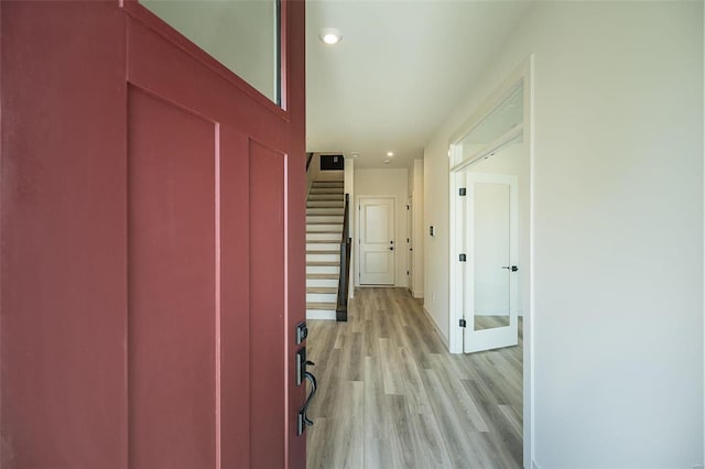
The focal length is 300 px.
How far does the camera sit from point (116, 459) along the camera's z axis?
41 cm

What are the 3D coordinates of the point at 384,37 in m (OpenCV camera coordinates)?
(0.22, -1.31, 2.02)

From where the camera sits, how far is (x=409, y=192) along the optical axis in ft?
22.8

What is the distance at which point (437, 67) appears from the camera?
2.41 m

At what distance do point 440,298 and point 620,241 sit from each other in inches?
118

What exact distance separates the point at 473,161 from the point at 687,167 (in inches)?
78.9

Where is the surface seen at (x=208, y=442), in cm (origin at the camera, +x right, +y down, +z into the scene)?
(-29, 41, 60)

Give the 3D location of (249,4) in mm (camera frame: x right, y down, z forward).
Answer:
(-359, -800, 1055)

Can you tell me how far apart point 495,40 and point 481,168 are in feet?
6.44

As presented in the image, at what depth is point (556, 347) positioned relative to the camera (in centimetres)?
151

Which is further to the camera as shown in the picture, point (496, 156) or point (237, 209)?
point (496, 156)

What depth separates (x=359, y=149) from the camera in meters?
5.12

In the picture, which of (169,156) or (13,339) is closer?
(13,339)

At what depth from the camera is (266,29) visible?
1.01 m

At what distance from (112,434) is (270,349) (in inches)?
17.5

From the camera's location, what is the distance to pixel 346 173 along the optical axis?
5.95 m

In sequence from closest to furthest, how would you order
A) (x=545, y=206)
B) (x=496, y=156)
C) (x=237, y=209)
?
1. (x=237, y=209)
2. (x=545, y=206)
3. (x=496, y=156)

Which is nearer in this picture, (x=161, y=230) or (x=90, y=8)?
(x=90, y=8)

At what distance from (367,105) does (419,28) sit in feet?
4.25

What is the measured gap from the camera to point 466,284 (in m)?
3.42

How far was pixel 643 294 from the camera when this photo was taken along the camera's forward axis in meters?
1.06

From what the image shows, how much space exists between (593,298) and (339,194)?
651 centimetres

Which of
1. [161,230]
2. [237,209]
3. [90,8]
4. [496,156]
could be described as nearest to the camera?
[90,8]
